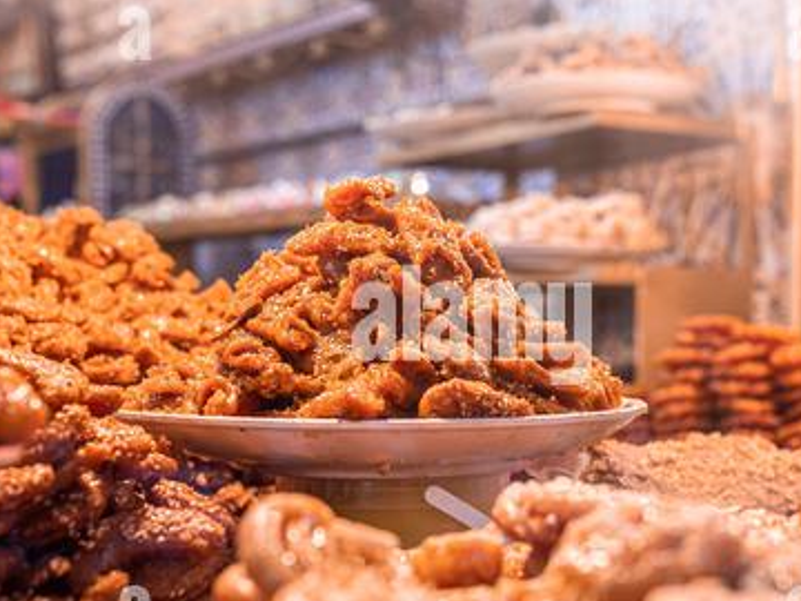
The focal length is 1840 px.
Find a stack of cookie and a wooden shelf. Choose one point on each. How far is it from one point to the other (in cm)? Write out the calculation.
Stack of cookie: at (688, 377), depth ≈ 254.7 cm
Wooden shelf: at (566, 143), depth ≈ 316.9 cm
Offset across the image ≈ 41.7 cm
Depth offset = 316.9 − 254.7 = 62.2 cm
Total distance = √(offset across the image² + depth offset²) = √(41.7² + 62.2²) = 74.9 cm
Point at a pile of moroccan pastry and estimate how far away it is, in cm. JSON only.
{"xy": [777, 381], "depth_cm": 250.4}
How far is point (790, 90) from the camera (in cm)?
310.8
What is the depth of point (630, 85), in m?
2.908
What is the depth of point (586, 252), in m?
2.738
